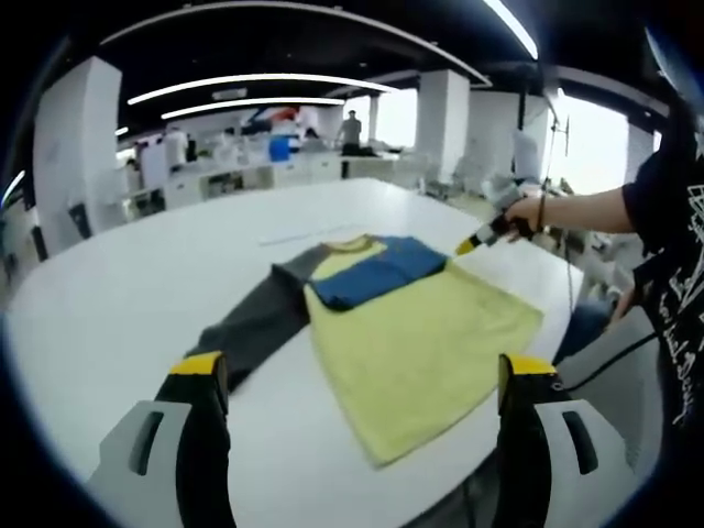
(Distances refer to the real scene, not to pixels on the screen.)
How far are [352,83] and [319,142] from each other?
2214mm

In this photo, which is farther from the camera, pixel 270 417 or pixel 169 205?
pixel 169 205

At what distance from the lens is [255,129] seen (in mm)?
5303

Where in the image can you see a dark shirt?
(671, 254)

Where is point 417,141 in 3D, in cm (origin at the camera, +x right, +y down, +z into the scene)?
(120.7, -249.3, 443.4)

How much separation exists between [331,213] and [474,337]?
1.872ft

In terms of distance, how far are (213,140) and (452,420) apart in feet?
23.48

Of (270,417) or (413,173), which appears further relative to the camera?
(413,173)

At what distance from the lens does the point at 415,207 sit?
0.86m

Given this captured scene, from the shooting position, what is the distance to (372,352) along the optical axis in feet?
0.91

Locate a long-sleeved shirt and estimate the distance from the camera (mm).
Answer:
(430, 342), 293 mm

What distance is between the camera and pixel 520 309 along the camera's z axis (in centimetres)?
34.9

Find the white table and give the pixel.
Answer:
[132,286]

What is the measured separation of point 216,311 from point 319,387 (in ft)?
0.70

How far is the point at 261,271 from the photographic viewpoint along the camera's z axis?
42.9cm

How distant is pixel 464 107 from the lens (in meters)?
3.72

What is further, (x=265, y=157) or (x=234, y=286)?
(x=265, y=157)

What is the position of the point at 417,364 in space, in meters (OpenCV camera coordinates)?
(0.070, 0.131, 0.261)

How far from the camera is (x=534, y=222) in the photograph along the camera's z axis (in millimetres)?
336

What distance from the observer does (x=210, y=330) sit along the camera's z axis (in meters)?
0.26
